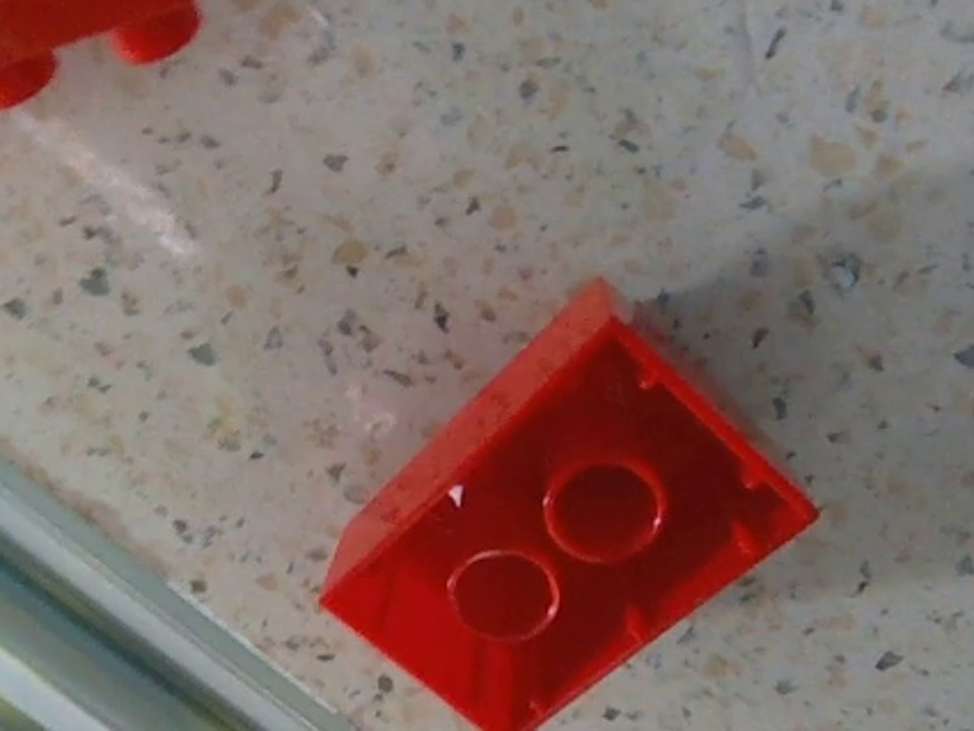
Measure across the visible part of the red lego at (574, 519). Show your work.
True span ≈ 4.7 cm
Endpoints: (411, 671), (705, 398)
Span in pixels = √((705 − 411)² + (671 − 398)²) = 401 px
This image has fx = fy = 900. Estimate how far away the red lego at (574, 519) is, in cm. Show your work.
Depth = focal length × true span / span in pixels = 900 × 4.7 / 401 = 10.5 cm
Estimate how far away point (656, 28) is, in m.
0.096
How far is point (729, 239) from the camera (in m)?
0.105
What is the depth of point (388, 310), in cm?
11.5
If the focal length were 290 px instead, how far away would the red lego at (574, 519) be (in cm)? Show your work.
Depth = focal length × true span / span in pixels = 290 × 4.7 / 401 = 3.4 cm
